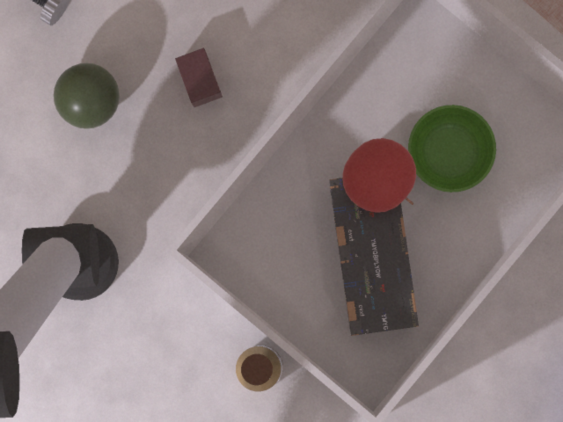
the surface at (423, 82) ↔ the surface at (496, 189) distance (m) = 0.13
sensor-to-ball at pixel (86, 96) distance (m) = 1.60
lens-to-box at pixel (373, 265) distance (m) = 1.58
the block at pixel (199, 77) depth (m) = 1.63
the surface at (353, 353) depth estimate (m) = 1.63
the bowl at pixel (452, 148) z distance from camera (m) = 1.64
measured depth of the surface at (202, 355) (m) = 1.64
